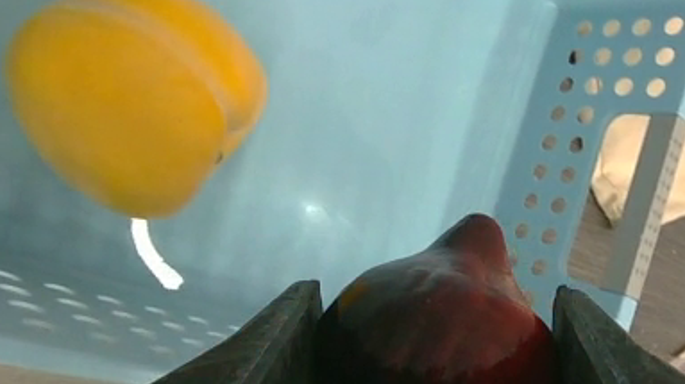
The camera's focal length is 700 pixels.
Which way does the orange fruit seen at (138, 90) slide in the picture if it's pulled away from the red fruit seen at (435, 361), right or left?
left
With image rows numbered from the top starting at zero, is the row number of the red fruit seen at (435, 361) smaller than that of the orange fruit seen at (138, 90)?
no
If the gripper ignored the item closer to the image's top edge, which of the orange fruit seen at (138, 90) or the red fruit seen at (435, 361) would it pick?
the red fruit
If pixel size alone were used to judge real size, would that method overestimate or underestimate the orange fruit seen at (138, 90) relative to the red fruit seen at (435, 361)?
underestimate
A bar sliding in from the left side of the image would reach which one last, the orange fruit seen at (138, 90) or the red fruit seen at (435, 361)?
the red fruit
